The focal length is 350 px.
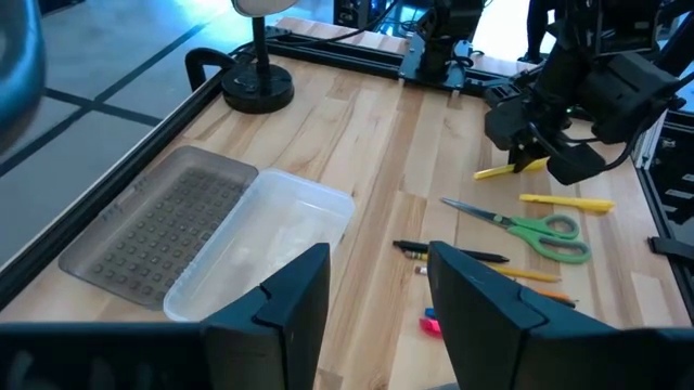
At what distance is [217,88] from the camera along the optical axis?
634 millimetres

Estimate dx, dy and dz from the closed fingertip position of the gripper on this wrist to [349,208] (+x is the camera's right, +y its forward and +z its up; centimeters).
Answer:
(-1.0, 34.7, 0.6)

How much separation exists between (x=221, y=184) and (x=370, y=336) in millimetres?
287

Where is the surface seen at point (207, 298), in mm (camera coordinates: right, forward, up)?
(-155, 383, -110)

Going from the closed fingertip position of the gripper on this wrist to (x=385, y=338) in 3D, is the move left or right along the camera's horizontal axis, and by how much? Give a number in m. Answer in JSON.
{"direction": "right", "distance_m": 0.028}

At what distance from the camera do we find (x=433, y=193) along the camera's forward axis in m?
0.511

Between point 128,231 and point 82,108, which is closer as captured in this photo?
point 128,231

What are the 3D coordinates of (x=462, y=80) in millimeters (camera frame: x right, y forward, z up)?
(220, 680, 229)

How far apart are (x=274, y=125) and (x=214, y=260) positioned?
27.2 centimetres

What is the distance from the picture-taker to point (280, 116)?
61.0 centimetres

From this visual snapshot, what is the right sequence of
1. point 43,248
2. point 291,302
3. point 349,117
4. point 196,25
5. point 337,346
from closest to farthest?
point 291,302
point 337,346
point 43,248
point 349,117
point 196,25

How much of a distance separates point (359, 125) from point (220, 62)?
295 mm

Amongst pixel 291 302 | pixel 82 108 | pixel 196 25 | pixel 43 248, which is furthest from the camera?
pixel 196 25

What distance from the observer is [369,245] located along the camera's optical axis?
0.444m

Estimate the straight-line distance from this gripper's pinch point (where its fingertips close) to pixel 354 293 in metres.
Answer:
0.304

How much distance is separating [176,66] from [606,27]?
8.254ft

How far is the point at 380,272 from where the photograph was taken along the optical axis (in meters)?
0.421

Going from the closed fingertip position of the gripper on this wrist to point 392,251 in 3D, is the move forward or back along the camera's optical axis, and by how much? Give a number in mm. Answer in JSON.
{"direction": "forward", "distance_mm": 331}

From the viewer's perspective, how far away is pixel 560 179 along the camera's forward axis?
1.428ft

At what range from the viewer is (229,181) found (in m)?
0.497

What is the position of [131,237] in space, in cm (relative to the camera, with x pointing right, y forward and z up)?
(-26.5, 42.4, -4.8)

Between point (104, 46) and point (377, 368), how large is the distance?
299.0cm

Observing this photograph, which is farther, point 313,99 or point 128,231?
point 313,99

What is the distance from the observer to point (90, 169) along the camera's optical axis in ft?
5.404

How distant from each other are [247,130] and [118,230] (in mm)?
242

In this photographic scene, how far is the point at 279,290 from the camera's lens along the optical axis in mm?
73

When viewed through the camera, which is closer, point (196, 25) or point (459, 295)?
point (459, 295)
